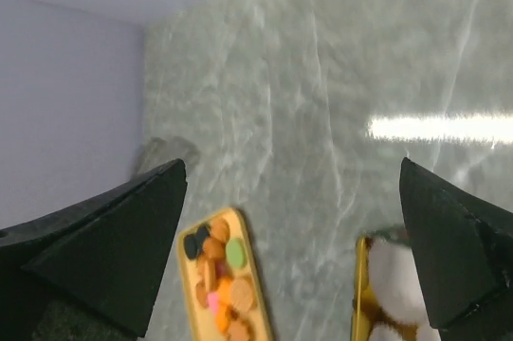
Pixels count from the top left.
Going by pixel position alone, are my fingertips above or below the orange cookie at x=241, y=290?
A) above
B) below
A
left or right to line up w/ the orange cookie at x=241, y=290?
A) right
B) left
B
